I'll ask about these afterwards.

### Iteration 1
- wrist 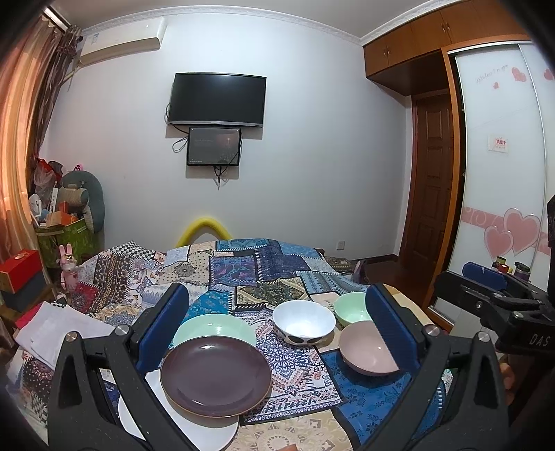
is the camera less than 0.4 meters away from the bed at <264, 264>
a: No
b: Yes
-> a
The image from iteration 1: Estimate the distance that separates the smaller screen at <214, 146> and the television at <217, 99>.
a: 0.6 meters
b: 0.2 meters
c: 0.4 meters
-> c

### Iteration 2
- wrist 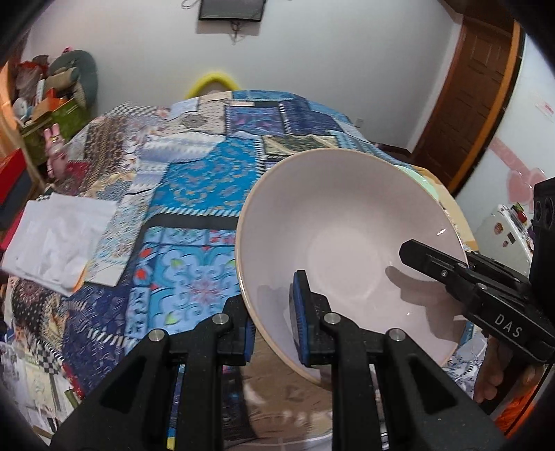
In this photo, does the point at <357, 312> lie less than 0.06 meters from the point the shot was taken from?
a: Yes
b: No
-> b
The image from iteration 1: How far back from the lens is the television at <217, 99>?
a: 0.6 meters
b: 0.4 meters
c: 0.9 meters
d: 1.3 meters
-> d
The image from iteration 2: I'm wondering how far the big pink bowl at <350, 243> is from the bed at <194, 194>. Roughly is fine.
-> 0.3 meters
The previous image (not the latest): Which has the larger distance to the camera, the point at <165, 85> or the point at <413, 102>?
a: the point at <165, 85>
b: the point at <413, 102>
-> b
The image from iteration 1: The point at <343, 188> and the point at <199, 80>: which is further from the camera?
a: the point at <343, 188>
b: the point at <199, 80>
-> a
